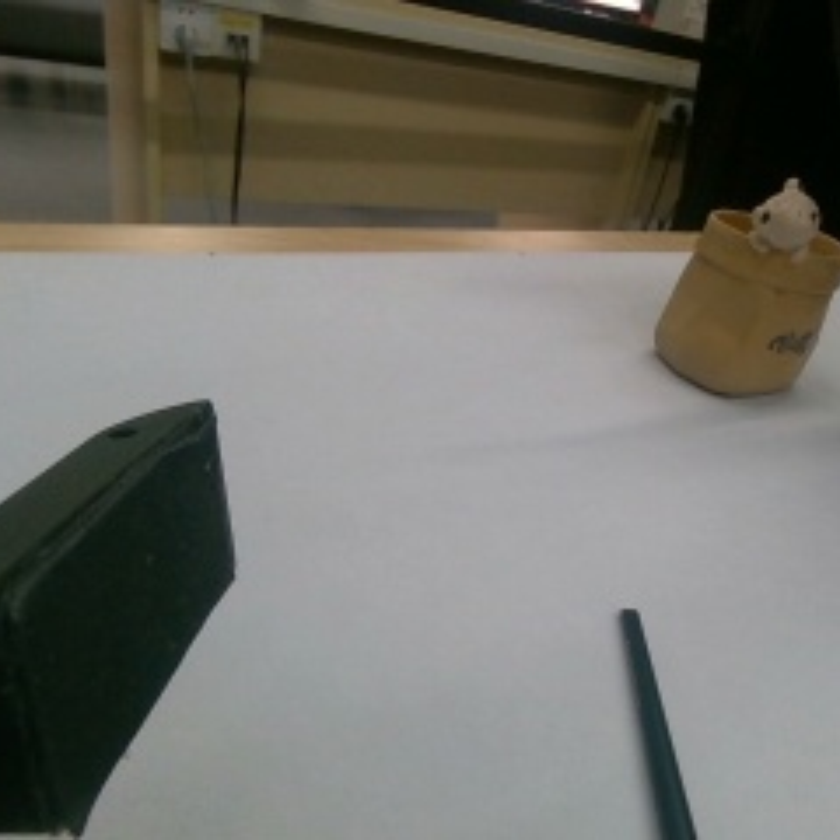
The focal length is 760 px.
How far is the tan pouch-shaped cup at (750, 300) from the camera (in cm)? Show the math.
Physical size ≈ 7.2 cm
Edge pixels: (714, 388), (772, 249)
Apparent size = √((772 − 714)² + (388 − 249)²) = 151 px
Distance = focal length × physical size ÷ apparent size = 760 × 7.2 ÷ 151 = 36.2 cm
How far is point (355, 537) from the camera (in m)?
0.238
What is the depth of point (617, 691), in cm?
20.8
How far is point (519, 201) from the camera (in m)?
1.877
